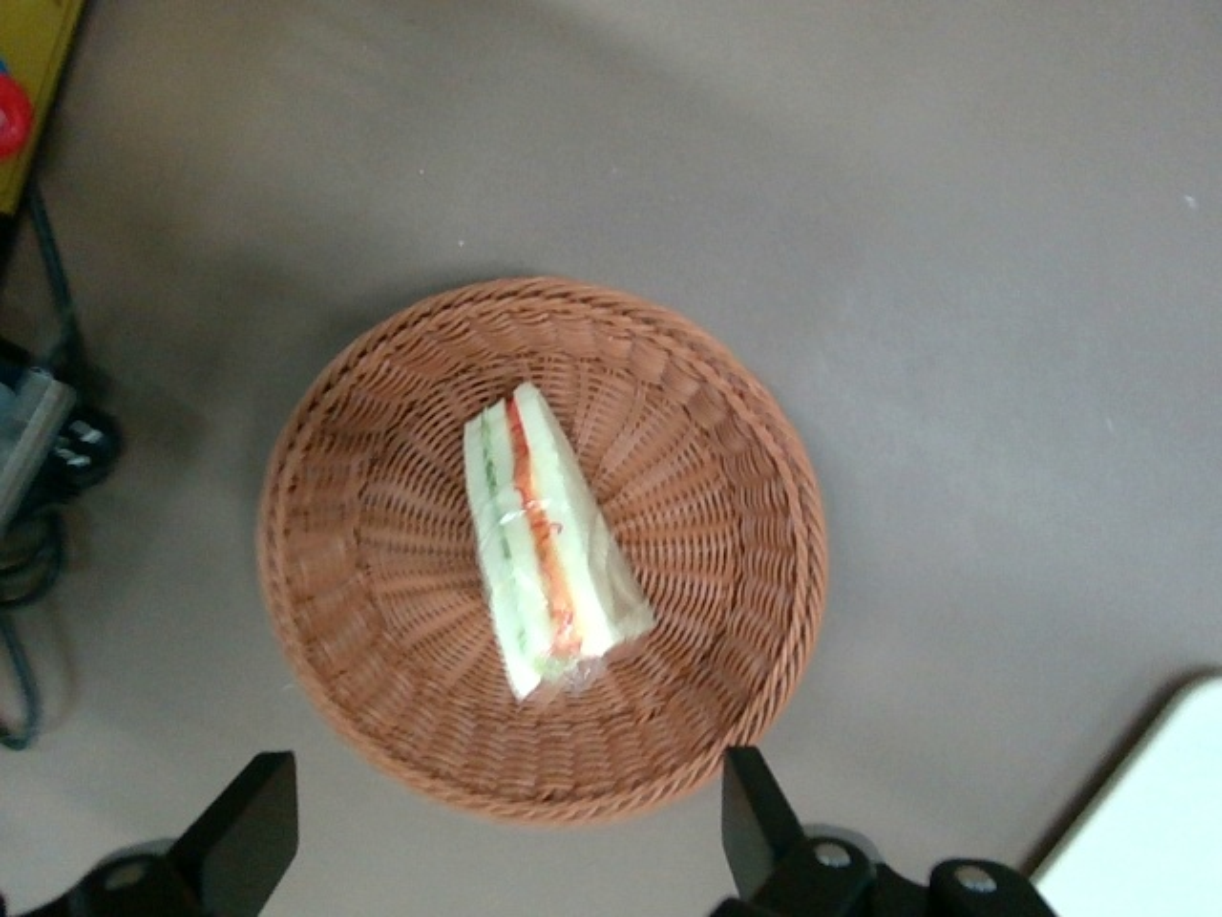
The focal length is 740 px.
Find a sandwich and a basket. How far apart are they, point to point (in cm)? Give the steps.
Sandwich: at (539, 543), depth ≈ 33.0 cm
Basket: at (365, 572), depth ≈ 42.7 cm
Offset in the image plane ≈ 11.4 cm
Depth offset = 42.7 − 33.0 = 9.7 cm
Total distance = √(offset in the image plane² + depth offset²) = √(11.4² + 9.7²) = 15.0 cm
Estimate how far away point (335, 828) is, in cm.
47.7
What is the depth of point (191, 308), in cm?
41.5
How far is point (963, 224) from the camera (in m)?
0.389
